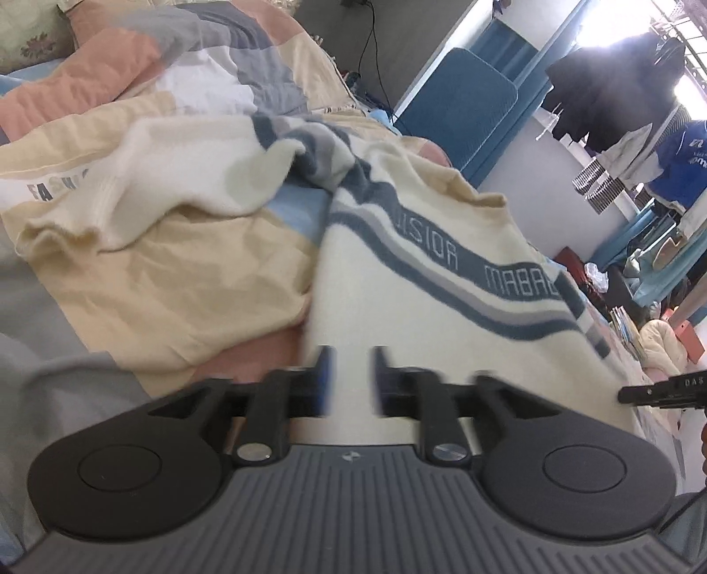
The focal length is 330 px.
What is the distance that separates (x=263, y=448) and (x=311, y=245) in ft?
0.94

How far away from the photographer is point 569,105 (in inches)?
43.20

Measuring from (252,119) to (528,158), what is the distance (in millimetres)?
2193

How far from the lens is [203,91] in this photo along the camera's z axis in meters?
0.37

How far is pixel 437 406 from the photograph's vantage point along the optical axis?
8.1 cm

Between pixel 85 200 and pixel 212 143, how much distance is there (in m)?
0.17

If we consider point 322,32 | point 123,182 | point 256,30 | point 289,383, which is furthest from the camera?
point 322,32

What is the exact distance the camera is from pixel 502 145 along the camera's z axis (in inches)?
77.23

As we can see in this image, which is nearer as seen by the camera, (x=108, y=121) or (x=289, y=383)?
(x=289, y=383)

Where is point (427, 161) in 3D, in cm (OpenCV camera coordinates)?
(13.2, -21.7, 57.9)

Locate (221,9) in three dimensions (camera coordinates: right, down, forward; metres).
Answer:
(-0.262, -0.536, 0.459)

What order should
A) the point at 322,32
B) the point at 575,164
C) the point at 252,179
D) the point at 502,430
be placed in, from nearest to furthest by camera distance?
1. the point at 502,430
2. the point at 252,179
3. the point at 322,32
4. the point at 575,164

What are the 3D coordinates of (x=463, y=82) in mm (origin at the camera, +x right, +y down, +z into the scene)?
(462, -840, 1191)

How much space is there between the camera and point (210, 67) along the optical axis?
1.308 feet

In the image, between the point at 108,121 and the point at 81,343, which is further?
the point at 108,121

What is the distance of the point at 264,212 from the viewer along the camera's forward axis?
33.2cm

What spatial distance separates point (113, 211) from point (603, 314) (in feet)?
7.59

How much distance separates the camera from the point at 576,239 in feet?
7.10

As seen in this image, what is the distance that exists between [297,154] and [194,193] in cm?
12.3

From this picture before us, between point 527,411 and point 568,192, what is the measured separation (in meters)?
2.53

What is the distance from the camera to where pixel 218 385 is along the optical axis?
89 millimetres

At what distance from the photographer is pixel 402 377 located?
10.7 centimetres

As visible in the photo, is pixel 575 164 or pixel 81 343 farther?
pixel 575 164
